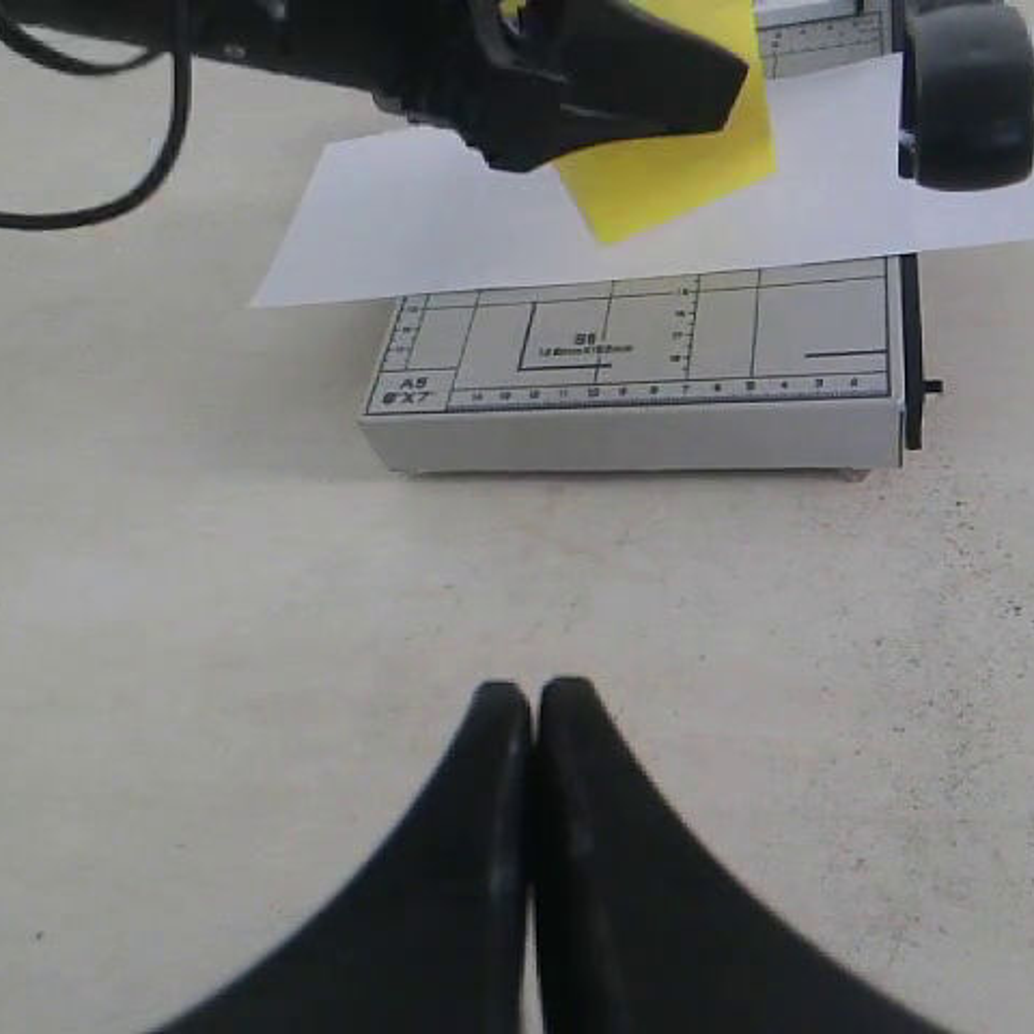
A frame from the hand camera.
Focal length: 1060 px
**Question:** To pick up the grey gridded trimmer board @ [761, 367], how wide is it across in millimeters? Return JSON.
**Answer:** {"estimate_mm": 66}

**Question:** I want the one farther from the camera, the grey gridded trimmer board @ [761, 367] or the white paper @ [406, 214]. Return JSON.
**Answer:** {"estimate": "white paper"}

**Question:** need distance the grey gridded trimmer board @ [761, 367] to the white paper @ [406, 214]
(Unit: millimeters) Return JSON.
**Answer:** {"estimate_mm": 173}

